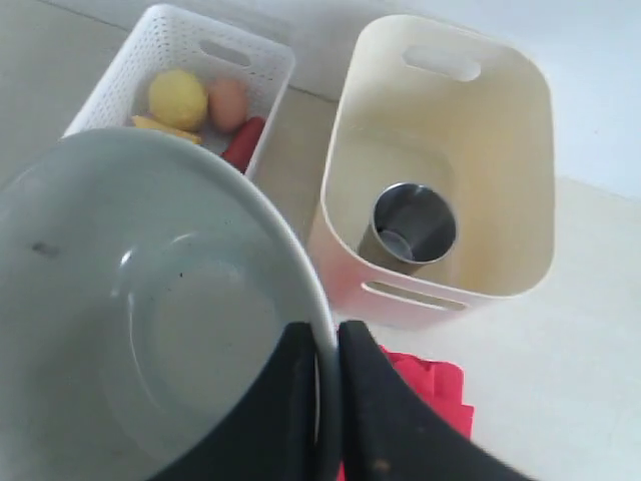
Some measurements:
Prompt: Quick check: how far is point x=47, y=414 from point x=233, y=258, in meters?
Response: 0.072 meters

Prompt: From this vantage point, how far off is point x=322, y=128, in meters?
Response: 0.555 meters

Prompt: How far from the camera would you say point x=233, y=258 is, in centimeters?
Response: 16.2 centimeters

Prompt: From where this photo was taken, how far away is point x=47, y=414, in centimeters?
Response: 14.9 centimeters

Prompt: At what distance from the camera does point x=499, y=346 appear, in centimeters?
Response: 47.4 centimeters

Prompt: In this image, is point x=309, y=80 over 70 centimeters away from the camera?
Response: nope

